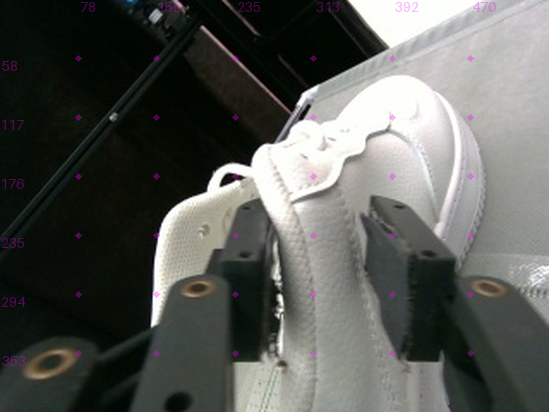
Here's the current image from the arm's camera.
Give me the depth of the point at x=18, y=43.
101.8 cm.
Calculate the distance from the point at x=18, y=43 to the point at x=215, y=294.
124.8 cm.
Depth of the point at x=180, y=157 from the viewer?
126.0 cm.
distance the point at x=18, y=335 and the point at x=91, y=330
18.1 cm.
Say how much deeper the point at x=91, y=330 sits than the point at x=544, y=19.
91.1 cm.
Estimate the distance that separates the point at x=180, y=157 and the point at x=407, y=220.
123.1 cm.
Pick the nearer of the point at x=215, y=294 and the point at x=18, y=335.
The point at x=215, y=294.
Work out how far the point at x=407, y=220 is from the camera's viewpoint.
8.9 cm.
